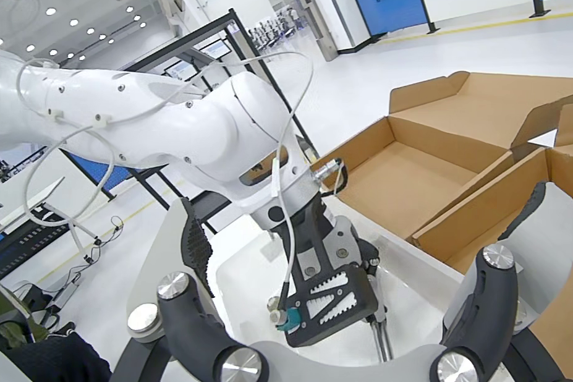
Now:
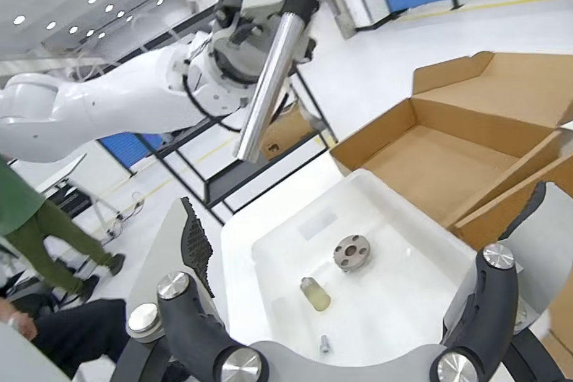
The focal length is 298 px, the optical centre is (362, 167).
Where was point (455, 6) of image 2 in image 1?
[431, 30]
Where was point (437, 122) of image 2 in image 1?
[408, 141]
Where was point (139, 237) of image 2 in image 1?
[118, 263]
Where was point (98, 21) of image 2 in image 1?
[79, 44]
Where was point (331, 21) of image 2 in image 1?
[314, 44]
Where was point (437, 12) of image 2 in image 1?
[415, 36]
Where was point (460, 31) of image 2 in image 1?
[436, 53]
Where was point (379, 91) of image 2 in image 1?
[361, 111]
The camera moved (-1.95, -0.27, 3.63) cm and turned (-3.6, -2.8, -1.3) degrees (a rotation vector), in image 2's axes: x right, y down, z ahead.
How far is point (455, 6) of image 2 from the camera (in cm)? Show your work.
Same point in image 1: (431, 30)
Lens distortion: small
Corrected for the turn = (431, 30) rotated by (3.6, 2.8, 1.3) degrees = (452, 6)
Disparity in x = 452 − 455 = -3 px, too small to triangulate
Depth ≈ 370.1 cm
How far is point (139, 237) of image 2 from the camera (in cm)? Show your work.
Same point in image 1: (118, 263)
Lens distortion: small
Corrected for the turn = (118, 263) rotated by (3.6, 2.8, 1.3) degrees = (143, 235)
Disparity in x = 143 − 139 = 4 px, too small to triangulate
Depth ≈ 240.5 cm
